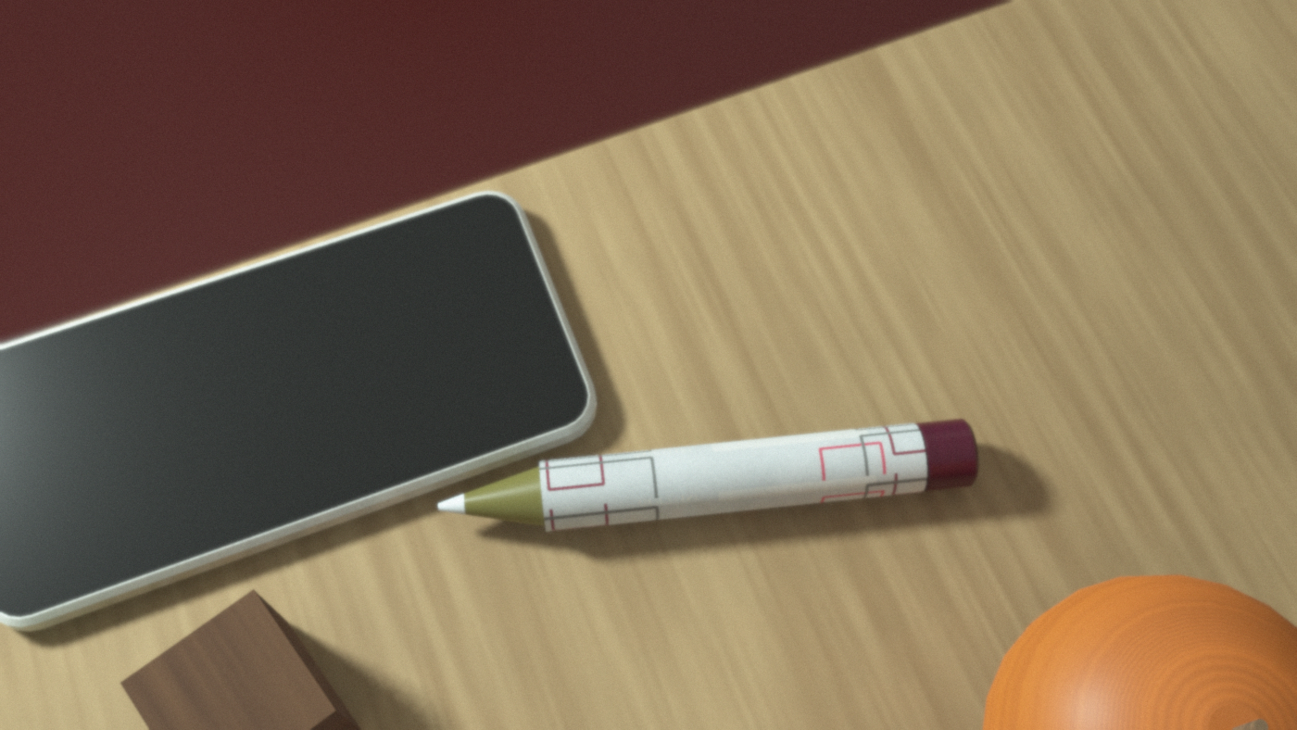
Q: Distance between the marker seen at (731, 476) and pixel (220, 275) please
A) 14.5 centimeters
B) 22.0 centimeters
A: A) 14.5 centimeters
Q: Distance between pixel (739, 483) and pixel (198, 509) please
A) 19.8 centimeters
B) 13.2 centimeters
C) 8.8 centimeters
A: B) 13.2 centimeters
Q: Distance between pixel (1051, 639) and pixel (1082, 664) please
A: 1.1 centimeters
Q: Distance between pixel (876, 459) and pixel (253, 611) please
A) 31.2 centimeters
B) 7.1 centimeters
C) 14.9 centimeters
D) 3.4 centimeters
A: C) 14.9 centimeters
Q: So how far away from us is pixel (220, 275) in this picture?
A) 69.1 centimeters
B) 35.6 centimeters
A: B) 35.6 centimeters
